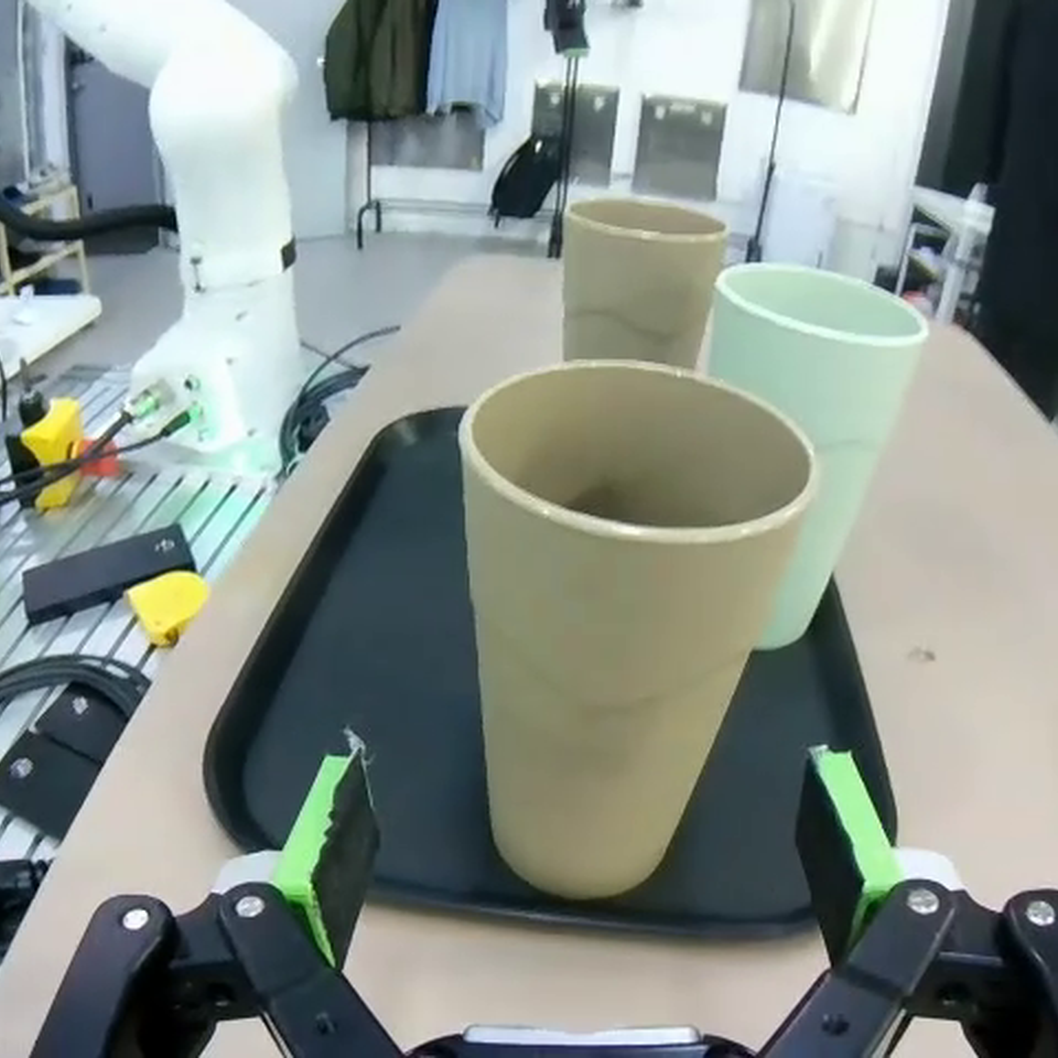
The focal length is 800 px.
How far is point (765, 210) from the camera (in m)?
3.64
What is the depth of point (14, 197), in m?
2.37
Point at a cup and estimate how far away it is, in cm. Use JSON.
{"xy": [640, 494], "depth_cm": 23.8}
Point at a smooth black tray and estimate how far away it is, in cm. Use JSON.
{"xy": [366, 649], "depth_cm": 34.4}
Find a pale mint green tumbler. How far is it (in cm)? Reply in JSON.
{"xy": [816, 342], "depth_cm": 26.2}
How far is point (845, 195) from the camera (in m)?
3.65
